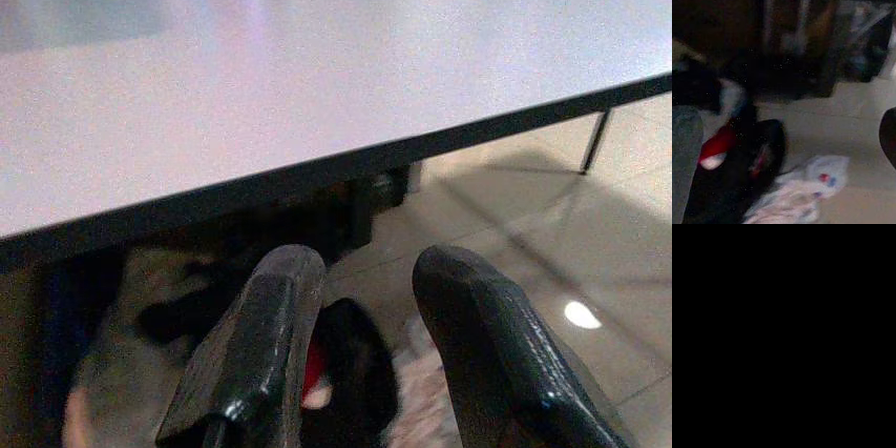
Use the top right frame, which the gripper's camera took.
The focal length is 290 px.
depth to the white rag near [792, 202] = 80.6 centimetres
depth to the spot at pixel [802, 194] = 83.1 centimetres
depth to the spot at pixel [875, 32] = 114.5 centimetres
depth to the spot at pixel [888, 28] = 111.4 centimetres
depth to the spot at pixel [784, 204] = 79.5 centimetres
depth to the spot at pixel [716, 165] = 70.7 centimetres
